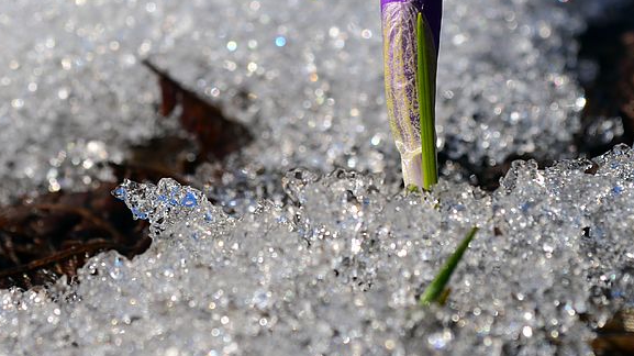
Q: What's the camera depth reading for the green grass blade at (426,101)?
[A] 38.7 cm
[B] 11.3 cm
[C] 21.0 cm
A: C
Q: Figure out the depth difference between the point at (110,21) and the closer crocus flower at (413,24)
[A] 8.4 cm
[B] 19.2 cm
[C] 12.7 cm
[D] 28.9 cm
A: A
Q: Please tell me the depth of the point at (552,188) as seen from the camera.
[A] 47.2 cm
[B] 21.7 cm
[C] 102.3 cm
A: B
Q: If I drew a straight line from the green grass blade at (426,101) to the crocus flower at (413,24), how long would it be, in centimetres?
A: 1.2 cm.
Q: Tell me the distance between the point at (552,188) and the point at (527,248). Give it in centimetres.
A: 1.3 cm.
Q: Camera distance of the point at (527,248)?
[A] 33.8 cm
[B] 20.9 cm
A: B
